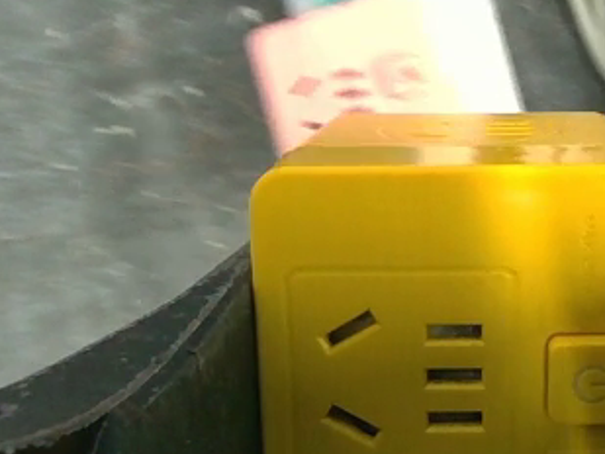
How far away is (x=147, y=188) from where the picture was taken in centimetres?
34.1

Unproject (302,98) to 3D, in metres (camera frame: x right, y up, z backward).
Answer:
(0.001, 0.046, -0.307)

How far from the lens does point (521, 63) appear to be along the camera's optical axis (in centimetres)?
40.1

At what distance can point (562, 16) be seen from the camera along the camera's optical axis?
0.413 m

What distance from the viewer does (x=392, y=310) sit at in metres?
0.115

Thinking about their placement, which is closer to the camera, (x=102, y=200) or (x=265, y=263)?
(x=265, y=263)

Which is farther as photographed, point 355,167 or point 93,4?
point 93,4

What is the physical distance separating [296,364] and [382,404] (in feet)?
0.042

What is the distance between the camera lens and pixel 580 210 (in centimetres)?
10.7

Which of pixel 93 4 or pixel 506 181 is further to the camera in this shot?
pixel 93 4

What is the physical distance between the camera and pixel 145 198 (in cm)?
34.0

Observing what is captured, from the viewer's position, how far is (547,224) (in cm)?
10.8

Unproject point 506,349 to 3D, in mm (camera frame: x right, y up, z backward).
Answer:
(28, -17, -113)

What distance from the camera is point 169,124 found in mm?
346

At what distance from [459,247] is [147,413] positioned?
45mm

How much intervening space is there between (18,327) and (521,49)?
24.9 centimetres

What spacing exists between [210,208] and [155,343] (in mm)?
247

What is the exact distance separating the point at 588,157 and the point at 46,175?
25.4cm

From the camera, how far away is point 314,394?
121mm

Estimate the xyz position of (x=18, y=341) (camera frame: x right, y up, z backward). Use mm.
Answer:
(-94, -38, -322)

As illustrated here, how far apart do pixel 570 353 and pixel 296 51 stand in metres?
0.215
